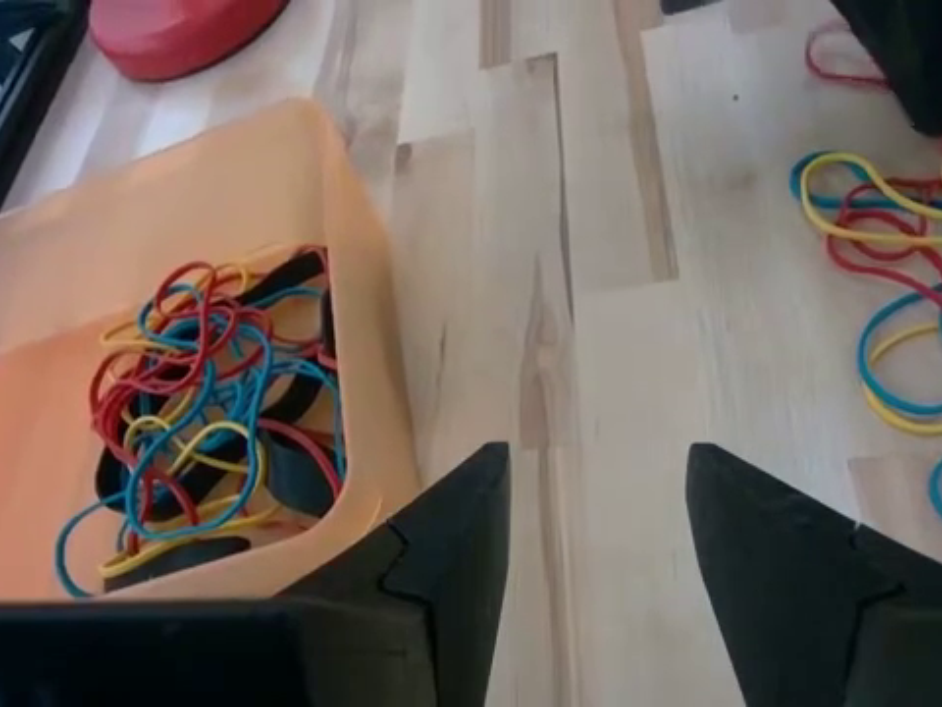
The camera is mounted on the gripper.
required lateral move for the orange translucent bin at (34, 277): left
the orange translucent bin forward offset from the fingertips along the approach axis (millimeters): 193
